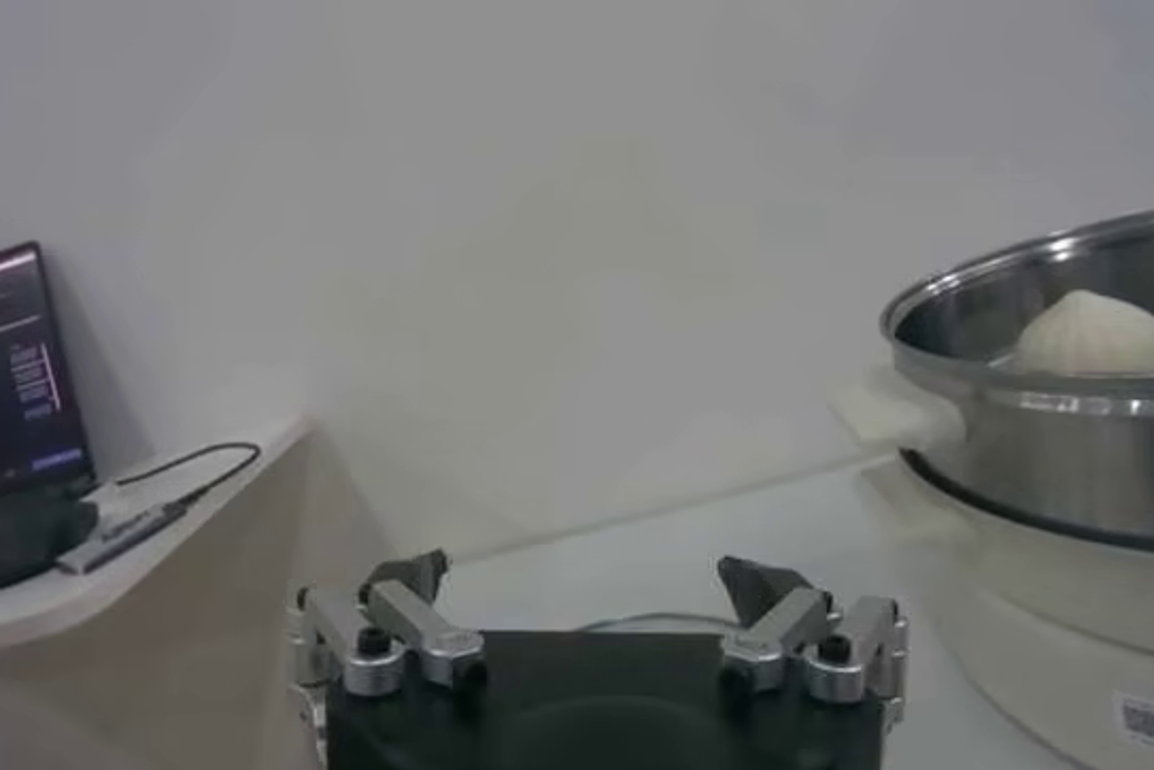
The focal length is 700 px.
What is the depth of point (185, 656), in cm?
84.3
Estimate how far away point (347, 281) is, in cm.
70.6
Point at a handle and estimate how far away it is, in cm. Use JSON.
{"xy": [897, 417], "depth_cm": 34.0}
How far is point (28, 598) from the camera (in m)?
0.449
